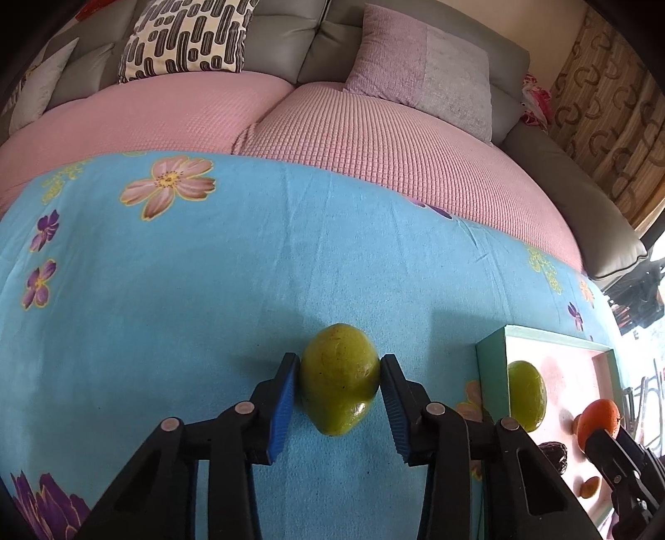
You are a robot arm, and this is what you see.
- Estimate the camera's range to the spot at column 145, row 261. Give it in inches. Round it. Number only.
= 5
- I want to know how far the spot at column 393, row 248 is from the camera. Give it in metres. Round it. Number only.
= 0.19
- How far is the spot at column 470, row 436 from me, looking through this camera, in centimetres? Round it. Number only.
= 7
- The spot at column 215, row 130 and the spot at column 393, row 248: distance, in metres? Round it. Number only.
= 0.29
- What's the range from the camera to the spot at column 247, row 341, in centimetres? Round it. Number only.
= 12
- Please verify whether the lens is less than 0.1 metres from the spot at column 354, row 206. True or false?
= false
